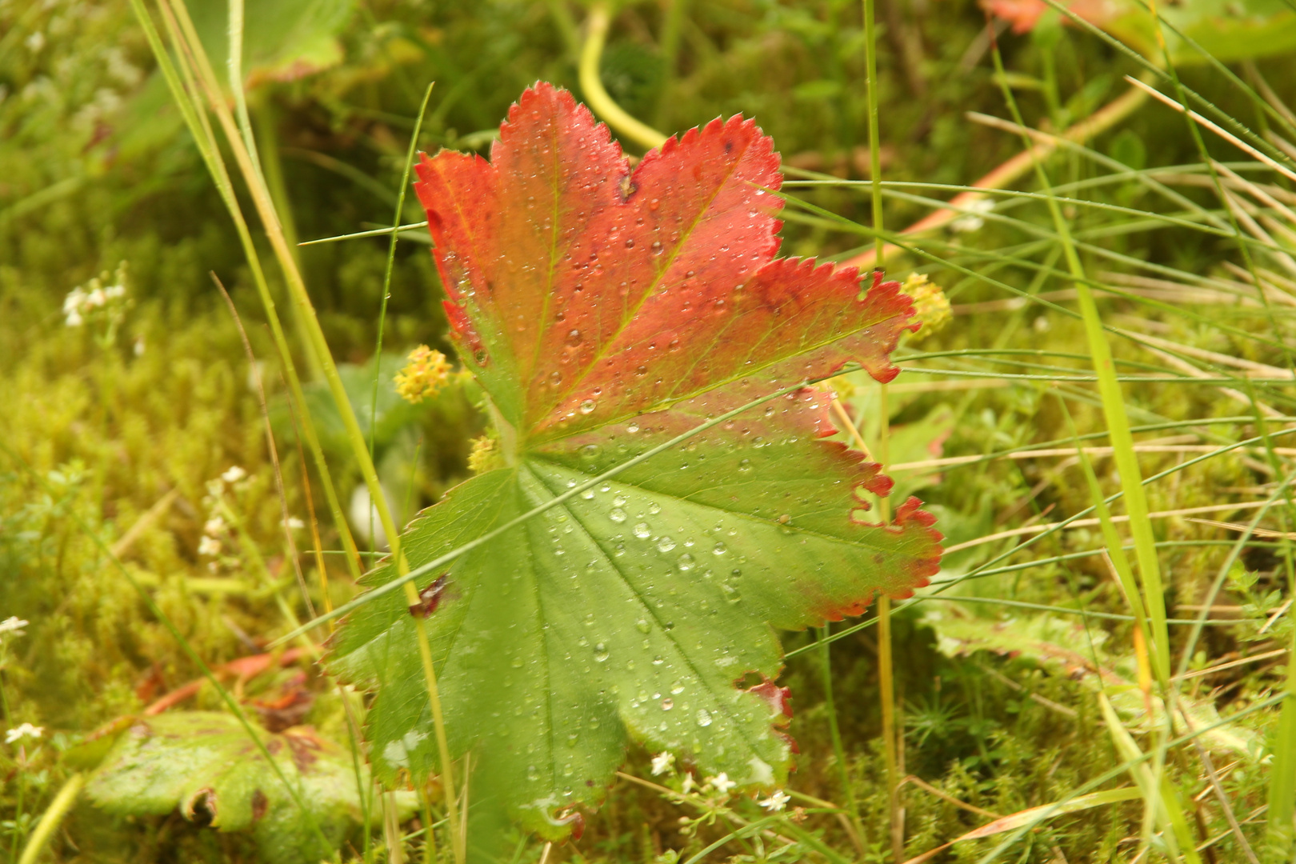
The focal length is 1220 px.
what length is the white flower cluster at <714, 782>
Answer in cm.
1.4cm
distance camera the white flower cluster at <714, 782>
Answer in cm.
11.8cm
